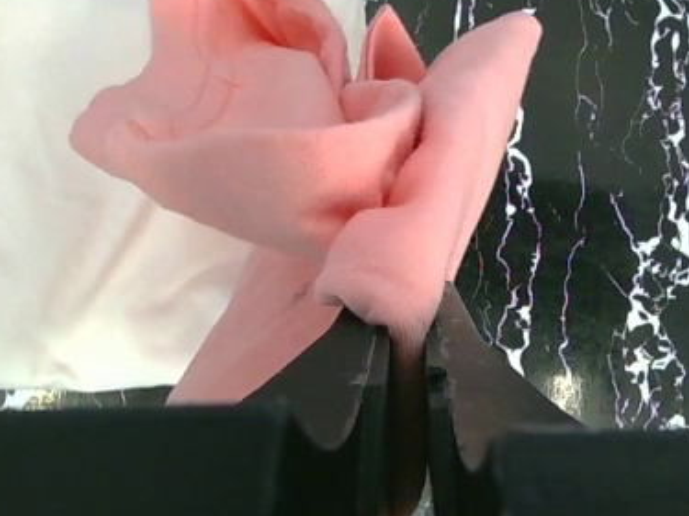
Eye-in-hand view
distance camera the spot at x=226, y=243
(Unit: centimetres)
The spot at x=226, y=243 appears at a camera distance of 39.0 centimeters.
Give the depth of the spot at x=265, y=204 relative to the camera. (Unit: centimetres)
The estimated depth of the spot at x=265, y=204 from the camera is 13.8 centimeters.
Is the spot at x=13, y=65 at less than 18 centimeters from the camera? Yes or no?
No.
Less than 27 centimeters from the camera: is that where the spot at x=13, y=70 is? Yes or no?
No.
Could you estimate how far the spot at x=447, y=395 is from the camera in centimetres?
Along the camera's viewing axis, the spot at x=447, y=395 is 8.2 centimeters out.
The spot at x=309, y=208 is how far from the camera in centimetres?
The range from the camera to the spot at x=309, y=208 is 13.4 centimeters.
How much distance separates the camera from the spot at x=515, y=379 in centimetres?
From the lens, the spot at x=515, y=379 is about 8.9 centimeters away.
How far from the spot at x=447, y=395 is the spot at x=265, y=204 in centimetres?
The distance of the spot at x=265, y=204 from the spot at x=447, y=395 is about 6.7 centimeters.
